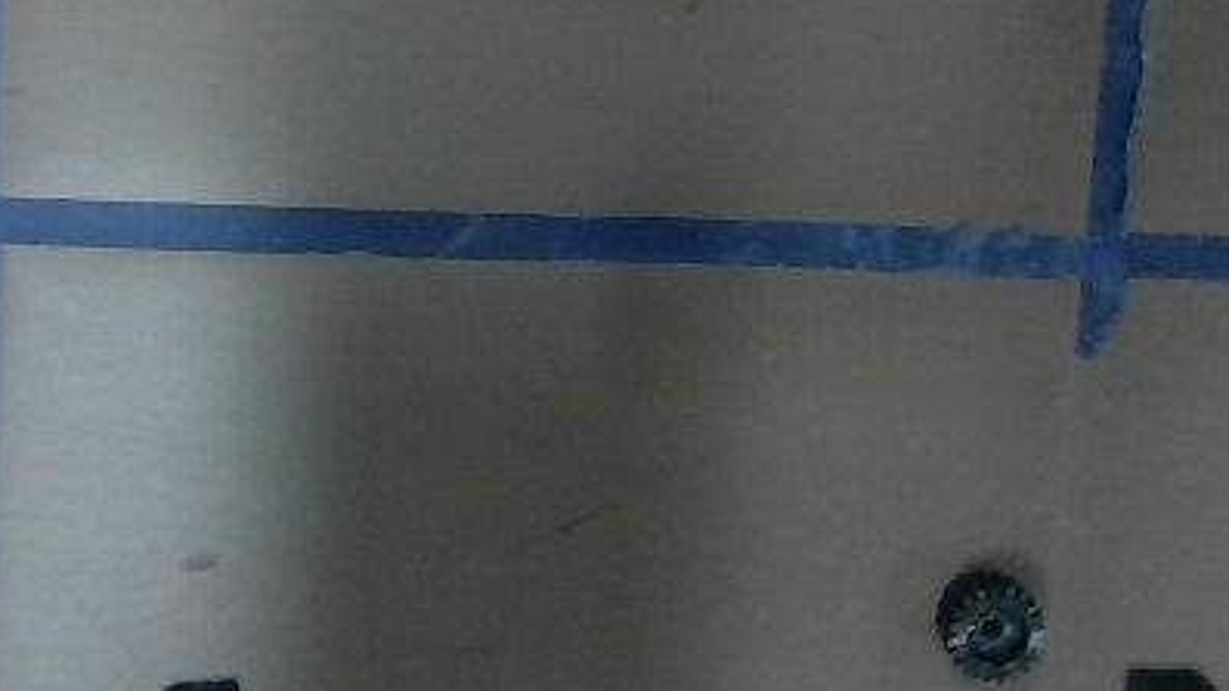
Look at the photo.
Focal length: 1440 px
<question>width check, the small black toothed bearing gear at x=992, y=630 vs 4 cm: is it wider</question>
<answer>Nope.</answer>
